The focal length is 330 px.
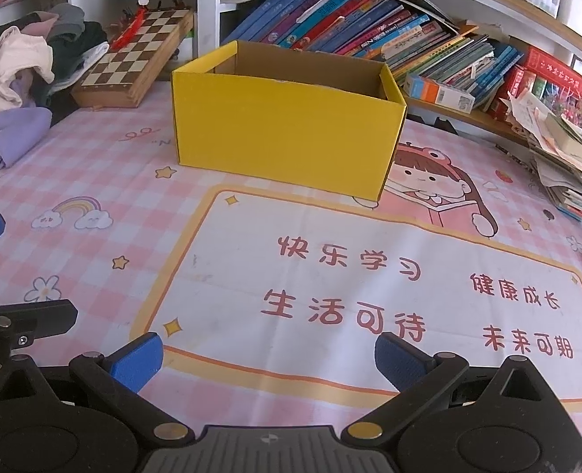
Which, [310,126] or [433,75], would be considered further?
[433,75]

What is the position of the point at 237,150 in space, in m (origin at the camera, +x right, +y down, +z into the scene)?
(-0.057, -0.094, 0.349)

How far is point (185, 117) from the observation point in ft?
1.086

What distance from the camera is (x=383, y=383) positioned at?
211 mm

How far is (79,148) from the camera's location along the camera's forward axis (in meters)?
0.395

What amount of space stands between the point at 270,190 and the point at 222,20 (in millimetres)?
481

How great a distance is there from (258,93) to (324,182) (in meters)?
0.120

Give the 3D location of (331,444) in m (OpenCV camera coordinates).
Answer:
(0.008, 0.037, 0.051)

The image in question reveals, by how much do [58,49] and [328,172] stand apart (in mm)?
586

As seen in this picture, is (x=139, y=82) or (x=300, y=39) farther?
(x=300, y=39)

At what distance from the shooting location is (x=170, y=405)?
181mm

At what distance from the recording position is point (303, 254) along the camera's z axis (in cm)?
29.3

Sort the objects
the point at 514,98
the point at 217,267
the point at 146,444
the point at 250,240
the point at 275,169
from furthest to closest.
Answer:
1. the point at 514,98
2. the point at 275,169
3. the point at 250,240
4. the point at 217,267
5. the point at 146,444

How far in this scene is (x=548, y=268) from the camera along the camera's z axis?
32.8cm

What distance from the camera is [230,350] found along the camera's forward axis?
0.217m

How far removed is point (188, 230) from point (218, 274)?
62mm

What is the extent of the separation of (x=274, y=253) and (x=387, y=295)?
105 millimetres

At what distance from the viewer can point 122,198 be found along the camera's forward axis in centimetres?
32.3

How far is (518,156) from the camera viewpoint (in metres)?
0.581

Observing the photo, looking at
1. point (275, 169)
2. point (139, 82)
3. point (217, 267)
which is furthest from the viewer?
point (139, 82)

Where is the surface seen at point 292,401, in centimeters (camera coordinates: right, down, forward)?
(0.2, 10.6, 19.5)

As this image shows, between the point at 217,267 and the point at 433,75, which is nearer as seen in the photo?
the point at 217,267

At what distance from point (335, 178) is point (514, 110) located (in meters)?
0.432
